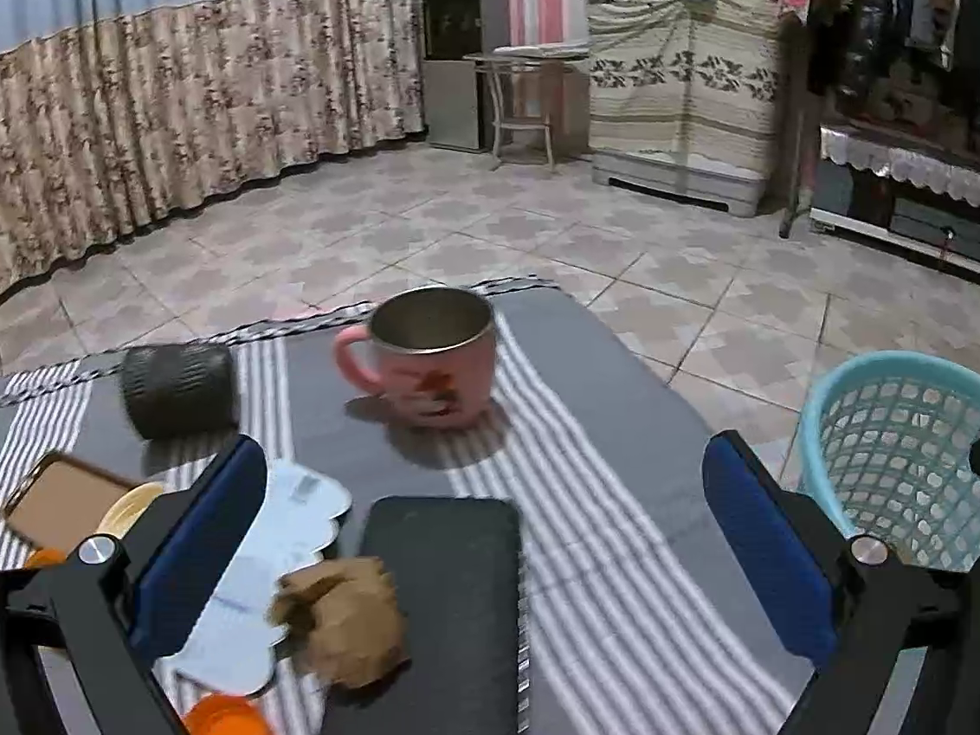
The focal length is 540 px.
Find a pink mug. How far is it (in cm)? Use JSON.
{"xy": [430, 363], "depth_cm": 28.5}
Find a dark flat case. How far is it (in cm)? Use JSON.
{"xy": [435, 640], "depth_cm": 18.7}
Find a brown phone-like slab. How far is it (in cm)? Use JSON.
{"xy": [67, 506], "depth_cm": 24.5}
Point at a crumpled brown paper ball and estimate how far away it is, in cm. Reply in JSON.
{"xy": [344, 631], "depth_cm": 16.5}
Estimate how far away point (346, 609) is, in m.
0.17
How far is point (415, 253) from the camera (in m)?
1.70
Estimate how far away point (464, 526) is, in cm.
24.2
